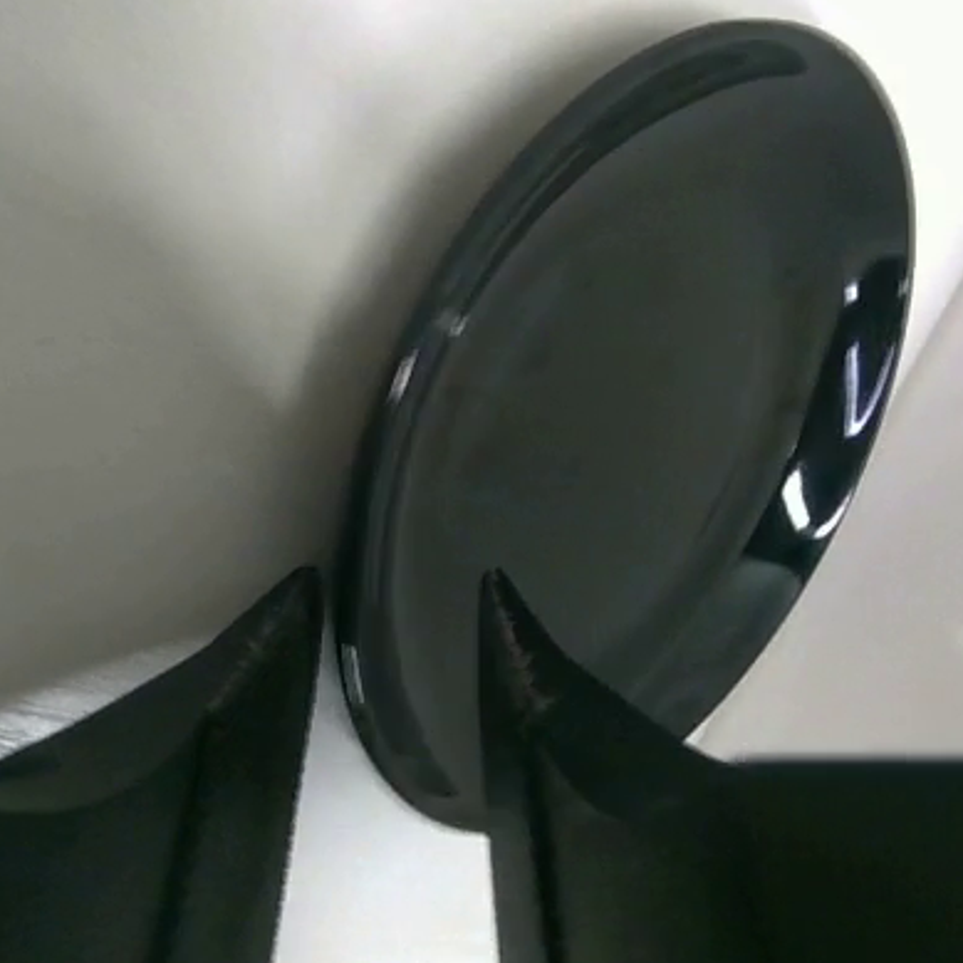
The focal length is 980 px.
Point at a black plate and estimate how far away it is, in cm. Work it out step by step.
Location: (642, 377)
Opposite edges: (413, 806), (832, 42)
Size in the image = sqrt((832 - 413)^2 + (806 - 42)^2) = 871 px
True size: about 15.2 cm
Distance from the camera = focal length * true size / size in the image = 980 * 15.2 / 871 = 17.1 cm
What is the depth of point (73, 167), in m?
0.102
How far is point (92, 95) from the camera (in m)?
0.101
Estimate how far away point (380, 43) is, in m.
0.120
